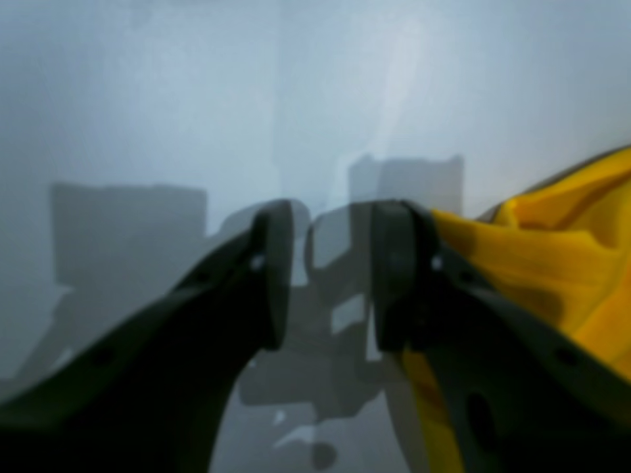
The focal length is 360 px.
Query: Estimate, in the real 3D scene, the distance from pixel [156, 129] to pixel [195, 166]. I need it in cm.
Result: Around 1.4 cm.
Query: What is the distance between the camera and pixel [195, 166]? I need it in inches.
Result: Around 4.3 in.
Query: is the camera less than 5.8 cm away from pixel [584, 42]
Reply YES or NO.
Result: NO.
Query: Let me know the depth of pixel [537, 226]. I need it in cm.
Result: Around 11.1 cm.
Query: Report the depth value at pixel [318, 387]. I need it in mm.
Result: Around 134 mm.
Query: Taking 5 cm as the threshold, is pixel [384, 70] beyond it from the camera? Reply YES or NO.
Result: YES.
